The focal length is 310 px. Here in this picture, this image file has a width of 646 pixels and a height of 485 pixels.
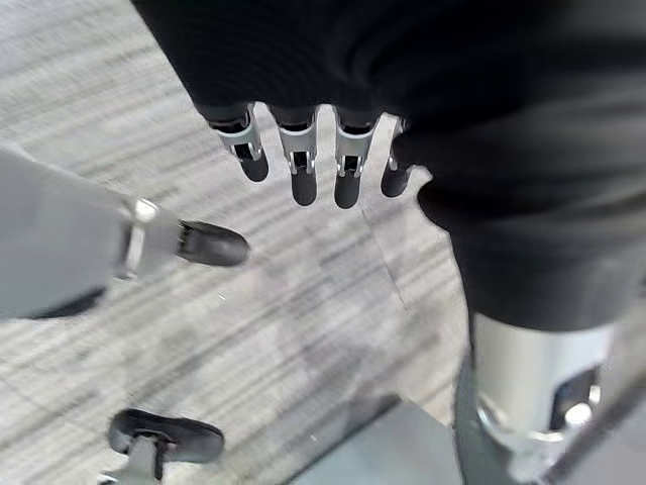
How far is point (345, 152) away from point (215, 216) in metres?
0.431

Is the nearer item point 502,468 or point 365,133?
point 502,468

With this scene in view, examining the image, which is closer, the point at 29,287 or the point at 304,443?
the point at 29,287

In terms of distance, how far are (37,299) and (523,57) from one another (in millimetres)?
206

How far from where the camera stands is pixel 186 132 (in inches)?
20.66

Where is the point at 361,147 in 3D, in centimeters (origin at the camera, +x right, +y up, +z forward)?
(1.5, 5.4, 14.6)

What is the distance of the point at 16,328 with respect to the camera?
1.482 feet

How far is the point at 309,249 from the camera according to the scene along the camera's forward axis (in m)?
0.576

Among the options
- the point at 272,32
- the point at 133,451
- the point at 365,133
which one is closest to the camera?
the point at 272,32

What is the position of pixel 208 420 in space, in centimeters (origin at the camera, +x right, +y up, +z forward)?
(-20.7, -27.0, 53.5)

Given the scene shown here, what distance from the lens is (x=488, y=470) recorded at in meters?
0.098

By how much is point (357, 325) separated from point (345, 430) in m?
0.198

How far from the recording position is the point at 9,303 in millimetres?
139

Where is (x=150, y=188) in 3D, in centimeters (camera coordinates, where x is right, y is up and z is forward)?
(-29.1, 12.0, 50.9)

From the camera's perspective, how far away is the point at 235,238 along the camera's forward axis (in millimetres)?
507

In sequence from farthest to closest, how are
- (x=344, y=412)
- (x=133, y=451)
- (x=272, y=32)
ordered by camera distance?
(x=344, y=412), (x=133, y=451), (x=272, y=32)

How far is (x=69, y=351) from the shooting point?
47.4 centimetres

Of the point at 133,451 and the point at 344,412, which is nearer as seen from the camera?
the point at 133,451

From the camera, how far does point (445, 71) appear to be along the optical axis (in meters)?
0.048

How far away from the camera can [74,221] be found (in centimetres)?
15.9

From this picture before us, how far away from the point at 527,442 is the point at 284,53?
0.323 feet

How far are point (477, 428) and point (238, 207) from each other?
0.517m
